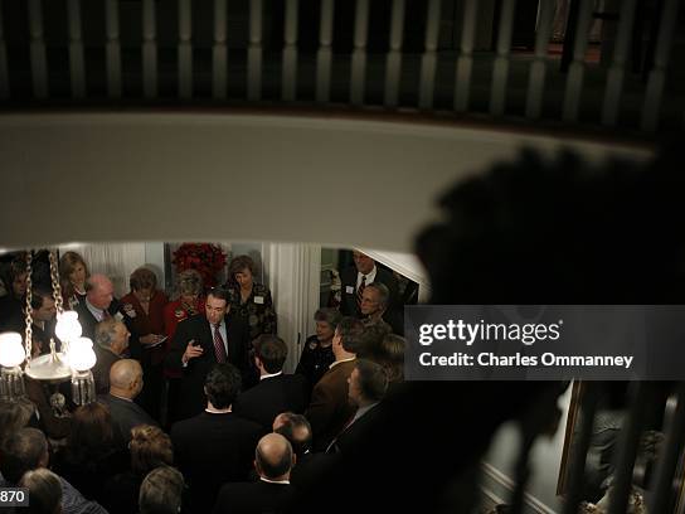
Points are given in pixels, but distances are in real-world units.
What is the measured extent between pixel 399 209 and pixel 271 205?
61 cm

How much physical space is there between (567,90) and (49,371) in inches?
107

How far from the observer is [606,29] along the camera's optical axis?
14.1 ft

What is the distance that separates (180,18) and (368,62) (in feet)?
3.75

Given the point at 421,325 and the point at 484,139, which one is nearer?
the point at 421,325

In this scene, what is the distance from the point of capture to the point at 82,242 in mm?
3621

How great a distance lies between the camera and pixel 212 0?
435 cm

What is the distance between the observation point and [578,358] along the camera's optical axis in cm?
110

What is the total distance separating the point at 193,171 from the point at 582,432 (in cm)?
294

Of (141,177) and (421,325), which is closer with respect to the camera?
(421,325)

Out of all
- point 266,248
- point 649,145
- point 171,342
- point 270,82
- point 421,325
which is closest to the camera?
point 421,325

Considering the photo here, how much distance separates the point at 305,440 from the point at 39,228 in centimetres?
172

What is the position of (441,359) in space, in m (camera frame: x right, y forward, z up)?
(0.14, 1.09, -0.15)

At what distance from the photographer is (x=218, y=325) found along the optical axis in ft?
17.3

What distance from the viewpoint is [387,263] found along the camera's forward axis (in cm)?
609

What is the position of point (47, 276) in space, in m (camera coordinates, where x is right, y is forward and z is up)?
(-2.14, 5.54, -0.14)

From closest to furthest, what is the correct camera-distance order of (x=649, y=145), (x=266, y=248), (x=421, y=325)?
(x=421, y=325)
(x=649, y=145)
(x=266, y=248)

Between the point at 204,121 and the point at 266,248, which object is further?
the point at 266,248

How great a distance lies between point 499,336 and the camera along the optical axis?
1.04m

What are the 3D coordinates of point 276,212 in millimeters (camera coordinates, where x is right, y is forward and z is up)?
(-317, 3673, 215)

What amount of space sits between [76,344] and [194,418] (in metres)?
0.87

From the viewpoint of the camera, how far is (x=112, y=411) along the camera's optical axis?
13.7ft

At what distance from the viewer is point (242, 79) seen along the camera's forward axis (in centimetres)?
381
